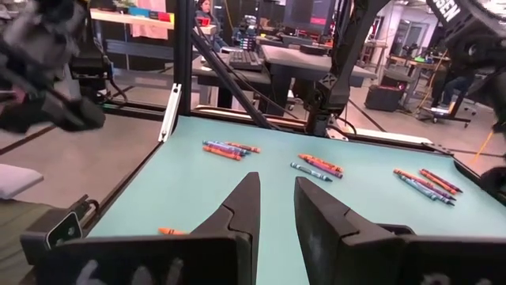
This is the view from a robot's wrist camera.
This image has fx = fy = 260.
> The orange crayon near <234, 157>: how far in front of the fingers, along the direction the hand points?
400 mm
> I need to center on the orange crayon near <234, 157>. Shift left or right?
left
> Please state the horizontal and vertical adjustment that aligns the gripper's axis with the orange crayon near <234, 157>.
59 mm to the left; 164 mm down
